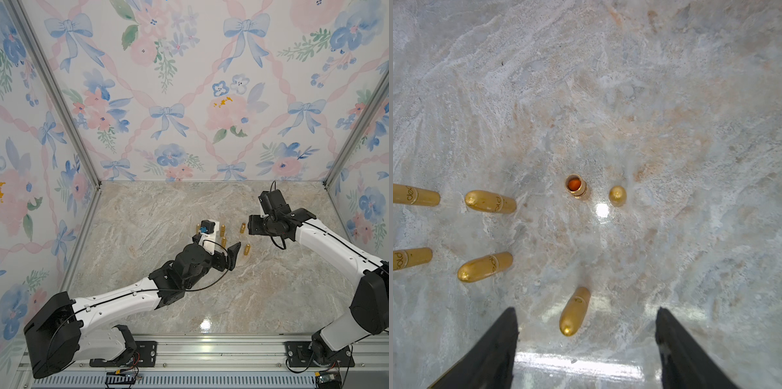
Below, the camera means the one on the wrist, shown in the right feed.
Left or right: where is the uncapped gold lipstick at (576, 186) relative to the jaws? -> Left.
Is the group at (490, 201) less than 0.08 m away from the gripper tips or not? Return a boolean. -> False
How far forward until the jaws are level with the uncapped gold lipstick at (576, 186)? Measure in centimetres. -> Approximately 11.5 cm.
